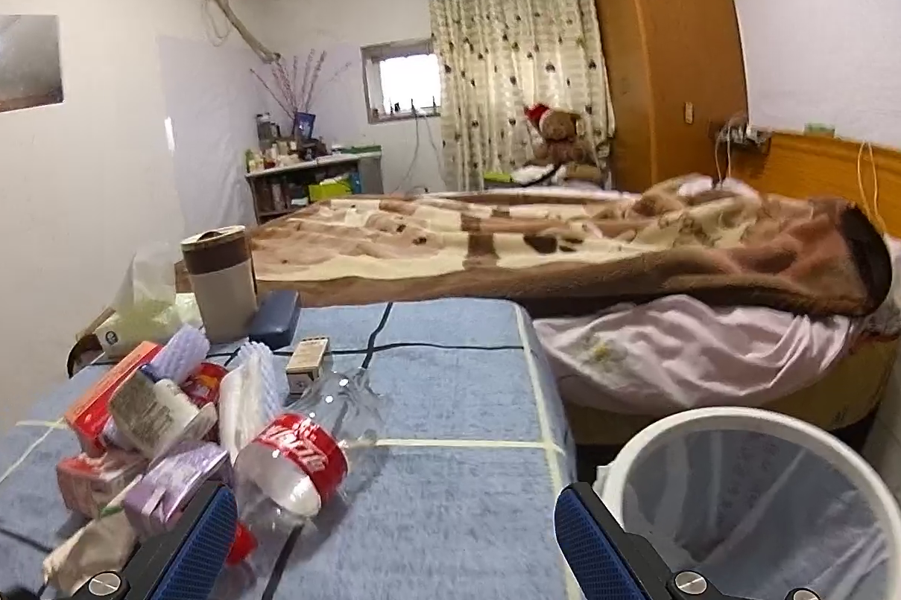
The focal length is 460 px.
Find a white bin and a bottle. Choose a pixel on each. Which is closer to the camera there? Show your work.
White bin: at (760, 502), depth: about 28.5 cm
Bottle: at (288, 472), depth: about 24.6 cm
Compare the depths: 24.6 < 28.5
Answer: bottle
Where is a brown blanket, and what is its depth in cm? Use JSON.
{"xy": [337, 240], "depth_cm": 119.5}
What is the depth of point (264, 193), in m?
2.54
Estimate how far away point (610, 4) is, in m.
1.62
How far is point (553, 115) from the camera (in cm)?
225.9
